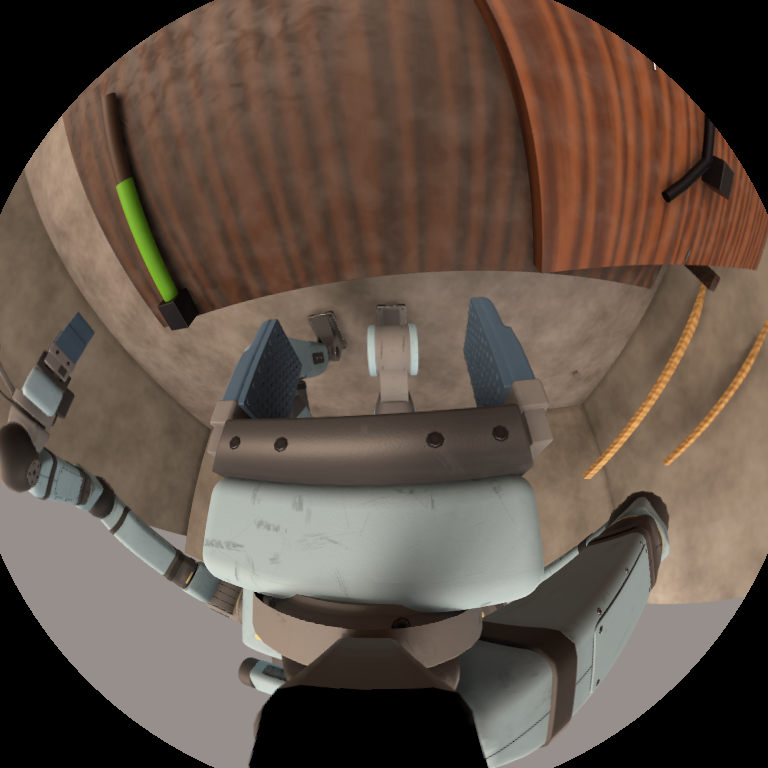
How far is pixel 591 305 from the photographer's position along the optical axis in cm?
93.6

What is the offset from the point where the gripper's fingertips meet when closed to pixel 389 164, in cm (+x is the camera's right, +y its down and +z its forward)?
(1.1, -22.7, 8.6)

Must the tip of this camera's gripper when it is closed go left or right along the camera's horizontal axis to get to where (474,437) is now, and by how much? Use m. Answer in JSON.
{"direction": "right", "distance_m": 0.028}

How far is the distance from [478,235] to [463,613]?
1.212ft

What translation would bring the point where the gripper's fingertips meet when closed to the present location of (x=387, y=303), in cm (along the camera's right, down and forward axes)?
(1.9, -31.1, 89.6)

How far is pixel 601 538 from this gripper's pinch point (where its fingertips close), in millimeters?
251

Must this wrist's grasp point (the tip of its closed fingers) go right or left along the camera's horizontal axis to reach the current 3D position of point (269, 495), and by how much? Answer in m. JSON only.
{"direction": "left", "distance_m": 0.026}

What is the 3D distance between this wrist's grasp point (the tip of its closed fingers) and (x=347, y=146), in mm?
254

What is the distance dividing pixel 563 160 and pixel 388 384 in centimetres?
56.0

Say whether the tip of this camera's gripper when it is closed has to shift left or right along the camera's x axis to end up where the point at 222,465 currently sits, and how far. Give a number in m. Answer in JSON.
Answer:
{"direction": "left", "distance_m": 0.046}

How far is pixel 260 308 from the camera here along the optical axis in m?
1.022

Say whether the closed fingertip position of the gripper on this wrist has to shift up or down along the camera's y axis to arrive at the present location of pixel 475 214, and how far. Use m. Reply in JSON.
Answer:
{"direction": "up", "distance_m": 0.193}

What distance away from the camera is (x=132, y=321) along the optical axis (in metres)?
0.972

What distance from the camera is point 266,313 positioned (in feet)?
3.435

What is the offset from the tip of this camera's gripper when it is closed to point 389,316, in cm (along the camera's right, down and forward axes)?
(2.8, -25.8, 91.2)

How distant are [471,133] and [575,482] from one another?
79.09 inches

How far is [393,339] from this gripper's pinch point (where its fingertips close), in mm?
448

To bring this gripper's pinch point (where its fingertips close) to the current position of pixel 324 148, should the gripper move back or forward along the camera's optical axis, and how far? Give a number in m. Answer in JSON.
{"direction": "forward", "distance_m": 0.066}

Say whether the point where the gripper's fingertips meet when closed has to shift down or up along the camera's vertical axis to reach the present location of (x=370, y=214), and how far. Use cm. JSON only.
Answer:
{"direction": "up", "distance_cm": 18.7}

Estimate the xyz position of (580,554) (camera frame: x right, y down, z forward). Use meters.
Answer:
(0.155, 0.135, 0.124)
